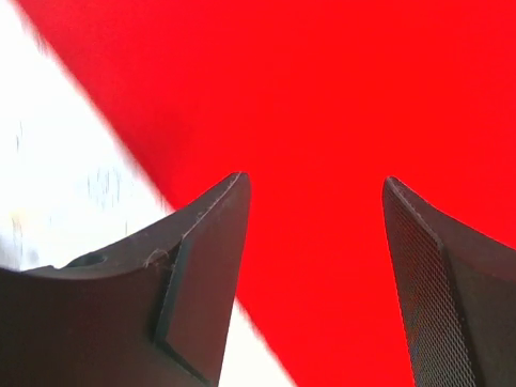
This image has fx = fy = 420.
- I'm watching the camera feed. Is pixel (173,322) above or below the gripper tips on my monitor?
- Pixel (173,322) appears below the gripper tips in the shot.
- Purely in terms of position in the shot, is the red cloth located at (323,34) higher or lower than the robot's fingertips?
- The red cloth located at (323,34) is higher in the shot.
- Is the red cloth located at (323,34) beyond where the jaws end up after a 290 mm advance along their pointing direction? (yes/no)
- No.
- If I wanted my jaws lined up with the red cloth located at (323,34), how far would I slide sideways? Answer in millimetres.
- The horizontal offset in the image from the tool tip to the red cloth located at (323,34) is 5 mm right.
